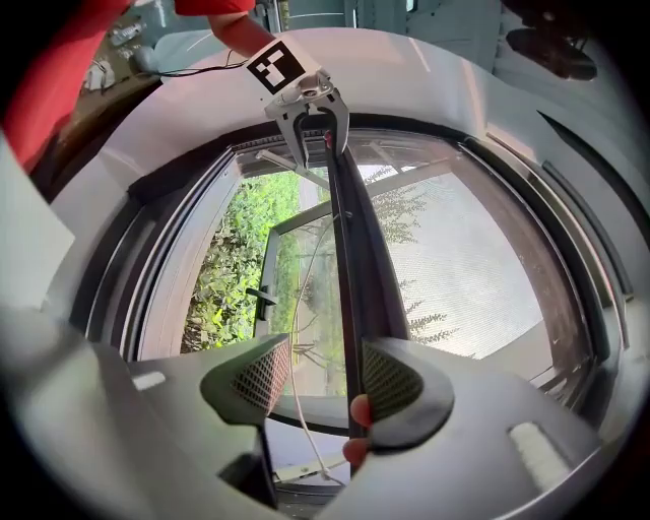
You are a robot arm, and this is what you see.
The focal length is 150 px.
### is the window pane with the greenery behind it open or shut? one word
Open

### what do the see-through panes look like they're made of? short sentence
They look like they're made of glass.

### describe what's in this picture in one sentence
A fisheye view past two gripper fingers of a window with a dark frame, with green foliage outside, a cord hanging down, and a small clamp-like part with a black-and-white marker at the top.

### If I'm looking through this camera, how far away is the bar at (x=351, y=275), in mm?
126 millimetres

